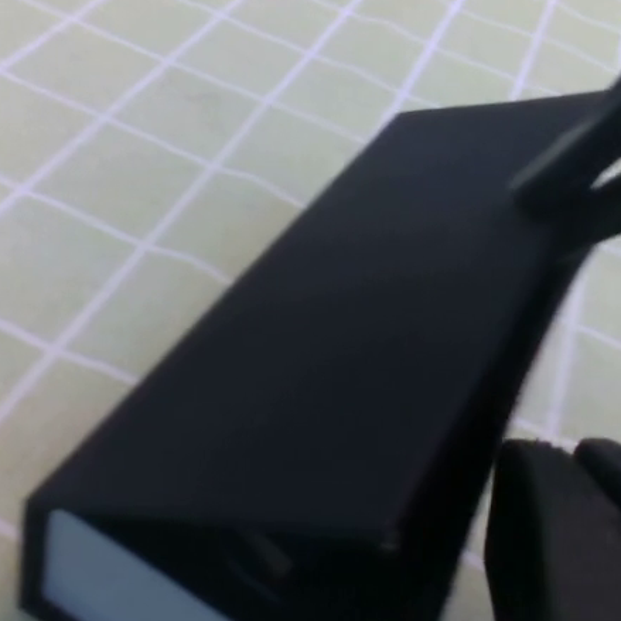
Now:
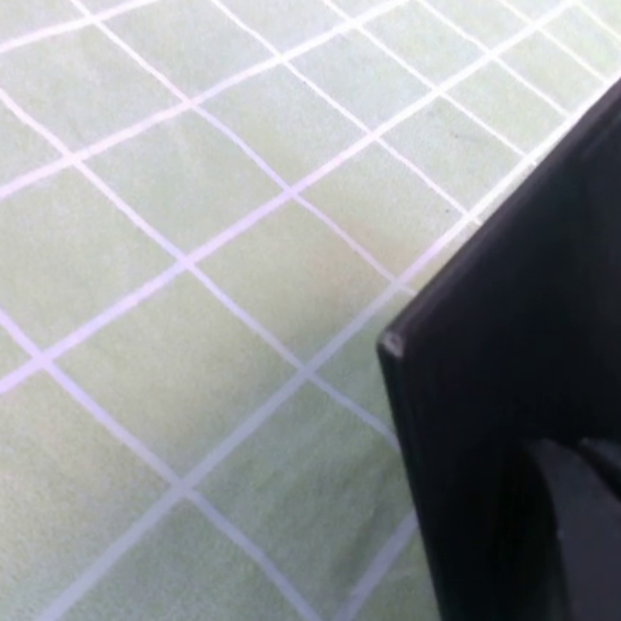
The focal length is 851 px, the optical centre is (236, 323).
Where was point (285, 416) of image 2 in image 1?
[33, 400]
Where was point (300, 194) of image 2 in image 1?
[32, 189]
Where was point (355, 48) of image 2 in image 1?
[76, 42]
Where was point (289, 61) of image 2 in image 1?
[5, 70]
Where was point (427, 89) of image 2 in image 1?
[156, 63]
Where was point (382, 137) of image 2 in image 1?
[114, 117]
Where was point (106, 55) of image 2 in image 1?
out of view
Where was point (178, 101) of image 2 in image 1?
out of view
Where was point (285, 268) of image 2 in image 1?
[21, 262]
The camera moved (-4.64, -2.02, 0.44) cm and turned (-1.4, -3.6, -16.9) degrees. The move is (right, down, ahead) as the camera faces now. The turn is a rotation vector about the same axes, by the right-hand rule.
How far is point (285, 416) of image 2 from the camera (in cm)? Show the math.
In image 1: (33, 400)
Lens distortion: small
Corrected for the turn = (33, 400) rotated by (1.4, 3.6, 16.9) degrees = (78, 325)
Disparity in x = 78 - 285 = -207 px
Pixels from centre = 78 - 236 = -158 px
Depth = (focal length * move right - pixels from centre * move ahead) / disparity = (851 * (-4.64) - (-158) * 0.44) / (-207) = (-3948.64 - (-69.52)) / (-207) = -3879.12 / (-207) = 18.7 cm
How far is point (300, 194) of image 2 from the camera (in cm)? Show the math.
In image 1: (32, 189)
Lens distortion: small
Corrected for the turn = (32, 189) rotated by (1.4, 3.6, 16.9) degrees = (136, 124)
Disparity in x = 136 - 300 = -164 px
Pixels from centre = 136 - 236 = -100 px
Depth = (focal length * move right - pixels from centre * move ahead) / disparity = (851 * (-4.64) - (-100) * 0.44) / (-164) = (-3948.64 - (-44)) / (-164) = -3904.64 / (-164) = 23.8 cm
